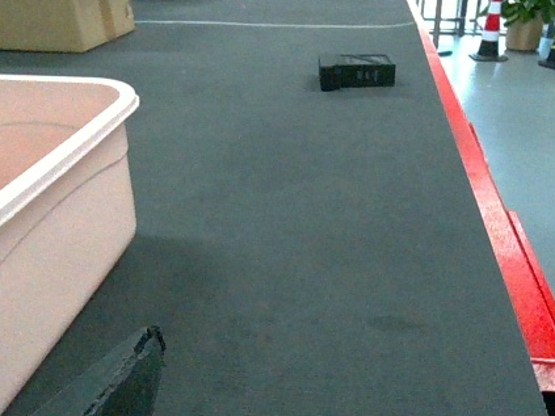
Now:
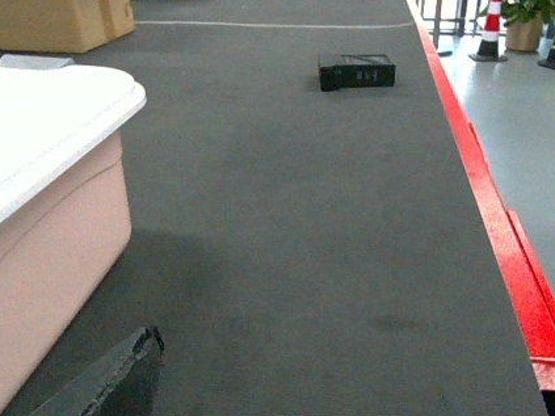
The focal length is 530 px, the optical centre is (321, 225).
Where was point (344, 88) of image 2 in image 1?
[344, 88]
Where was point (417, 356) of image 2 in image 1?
[418, 357]
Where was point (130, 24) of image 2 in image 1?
[130, 23]
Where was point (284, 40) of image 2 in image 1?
[284, 39]
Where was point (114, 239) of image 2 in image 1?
[116, 238]
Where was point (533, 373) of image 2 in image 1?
[533, 374]
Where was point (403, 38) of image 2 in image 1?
[403, 38]
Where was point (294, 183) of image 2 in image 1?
[294, 183]
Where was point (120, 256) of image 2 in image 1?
[120, 256]
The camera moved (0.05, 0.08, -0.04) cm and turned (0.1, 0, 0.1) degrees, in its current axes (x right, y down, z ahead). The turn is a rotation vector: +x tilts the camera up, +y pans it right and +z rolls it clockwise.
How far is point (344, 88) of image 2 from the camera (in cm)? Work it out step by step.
Match in image 1: (344, 88)
Lens distortion: small
Corrected for the turn = (344, 88) rotated by (-0.1, 0, -0.1) degrees = (344, 89)
Shift in y = 89 - 88 = 1 px, too small to triangulate
Depth by eye ~ 94.6 cm
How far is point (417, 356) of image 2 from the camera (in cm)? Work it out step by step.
Match in image 1: (418, 357)
Lens distortion: small
Corrected for the turn = (418, 357) rotated by (-0.1, 0, -0.1) degrees = (418, 358)
Shift in y = 358 - 356 = 2 px, too small to triangulate
Depth by eye ~ 38.5 cm
